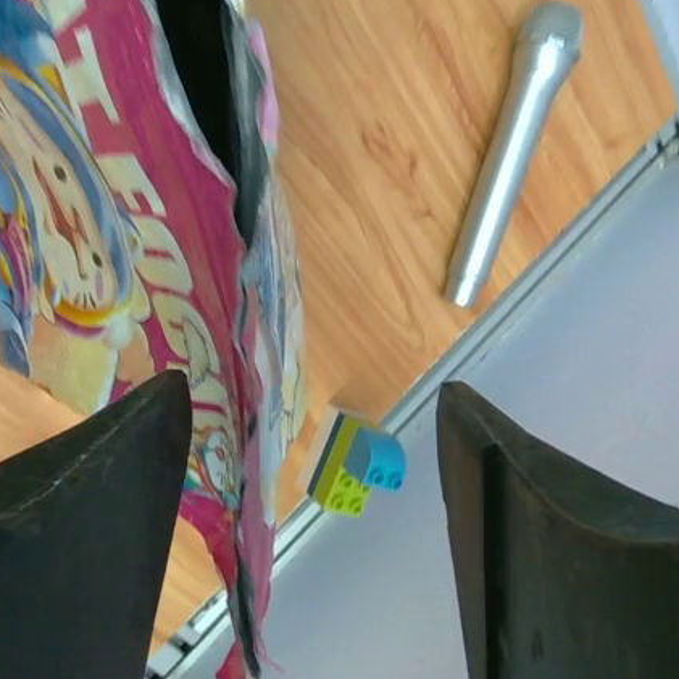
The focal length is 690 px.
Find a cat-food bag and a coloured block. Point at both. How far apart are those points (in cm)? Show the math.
Cat-food bag: at (91, 57), depth ≈ 14.6 cm
Coloured block: at (376, 460), depth ≈ 45.7 cm
Offset across the image ≈ 17.3 cm
Depth offset = 45.7 - 14.6 = 31.1 cm
Straight-line distance = √(offset across the image² + depth offset²) = √(17.3² + 31.1²) = 35.6 cm
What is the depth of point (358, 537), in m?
0.56
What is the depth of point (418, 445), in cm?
59.4
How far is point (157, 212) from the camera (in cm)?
15.4
